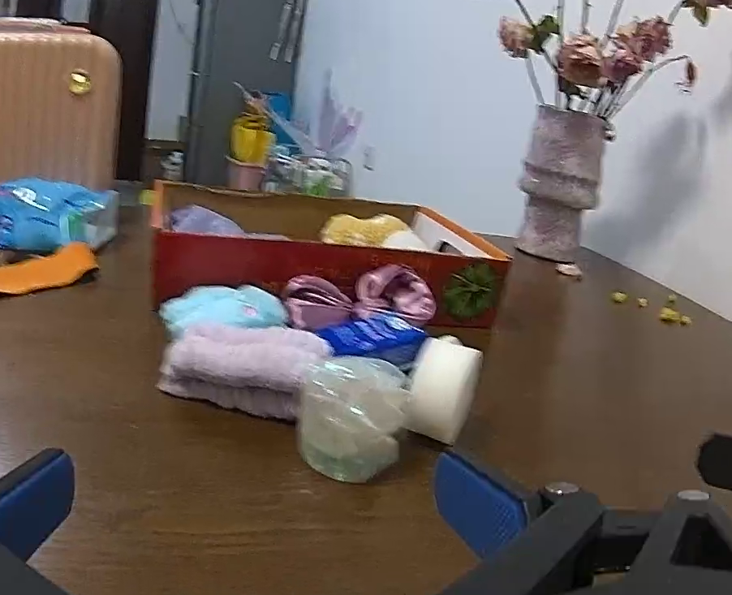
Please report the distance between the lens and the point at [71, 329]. 41.6 centimetres
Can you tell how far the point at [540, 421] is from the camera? 41.8 centimetres
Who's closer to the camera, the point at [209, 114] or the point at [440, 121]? the point at [440, 121]
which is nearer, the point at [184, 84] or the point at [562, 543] the point at [562, 543]
